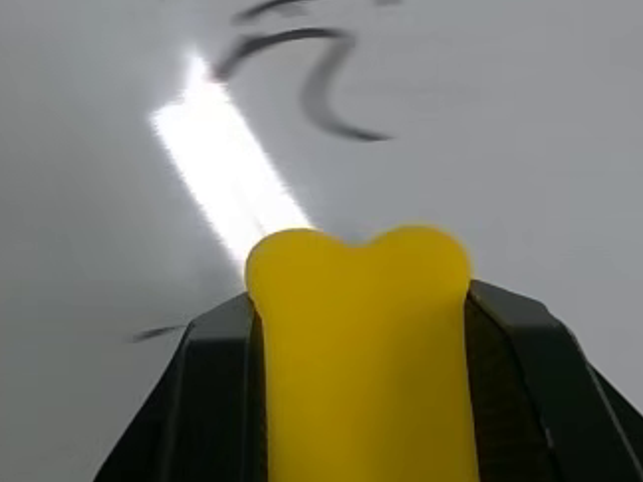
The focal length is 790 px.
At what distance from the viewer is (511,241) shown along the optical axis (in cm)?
12.7

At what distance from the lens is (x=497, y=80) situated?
5.39 inches

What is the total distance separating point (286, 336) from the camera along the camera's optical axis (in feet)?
0.29

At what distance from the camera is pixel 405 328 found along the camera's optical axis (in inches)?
3.56

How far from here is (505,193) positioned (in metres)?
0.13

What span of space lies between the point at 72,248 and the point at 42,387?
0.072 ft

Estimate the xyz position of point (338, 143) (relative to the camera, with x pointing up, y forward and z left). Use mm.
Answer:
(16, 131, -3)

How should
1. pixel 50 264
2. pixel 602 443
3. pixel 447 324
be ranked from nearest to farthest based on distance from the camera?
pixel 602 443 → pixel 447 324 → pixel 50 264

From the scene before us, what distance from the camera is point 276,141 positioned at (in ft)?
0.43

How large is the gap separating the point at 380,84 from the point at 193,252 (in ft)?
0.14

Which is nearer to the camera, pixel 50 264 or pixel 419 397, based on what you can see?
pixel 419 397

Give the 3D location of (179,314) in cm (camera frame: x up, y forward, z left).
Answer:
(-1.1, 12.0, 2.2)

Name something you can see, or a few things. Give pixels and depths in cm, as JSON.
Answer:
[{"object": "tiny stroke", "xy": [157, 336], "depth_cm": 11.8}]

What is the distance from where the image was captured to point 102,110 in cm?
13.0

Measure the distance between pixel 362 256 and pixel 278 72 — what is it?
2.05 inches

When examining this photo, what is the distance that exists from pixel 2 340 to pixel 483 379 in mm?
72

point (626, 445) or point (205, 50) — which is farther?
point (205, 50)

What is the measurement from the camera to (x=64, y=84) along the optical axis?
5.15 inches
